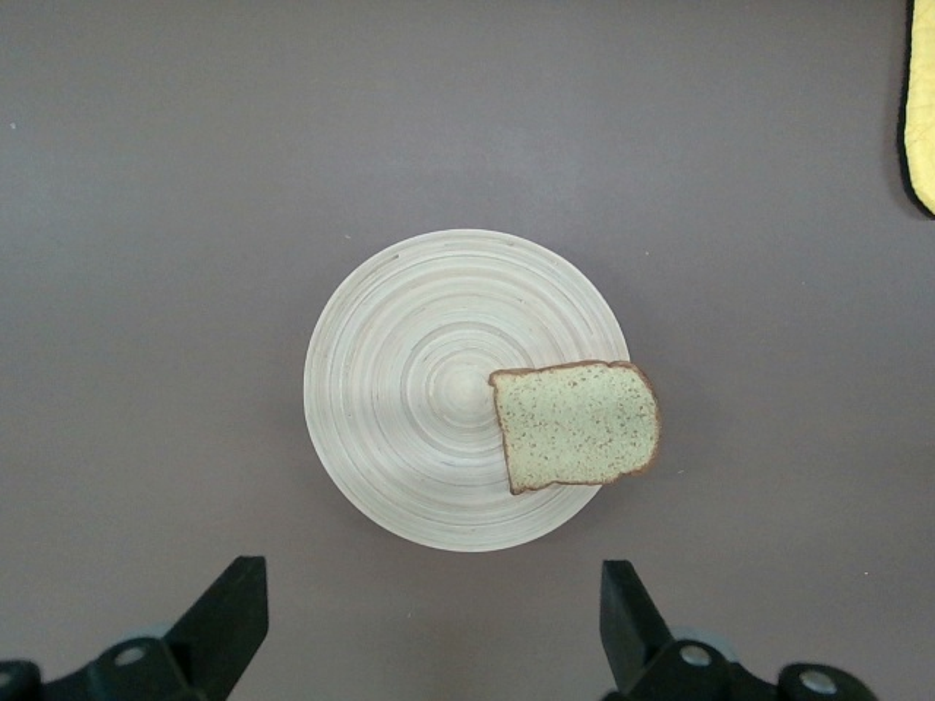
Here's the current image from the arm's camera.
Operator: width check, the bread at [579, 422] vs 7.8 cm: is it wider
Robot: yes
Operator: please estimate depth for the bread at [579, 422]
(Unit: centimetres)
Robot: The distance between the lens and the bread at [579, 422] is 50.3 cm.
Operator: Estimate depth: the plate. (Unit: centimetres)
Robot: The estimated depth of the plate from the camera is 52.9 cm.
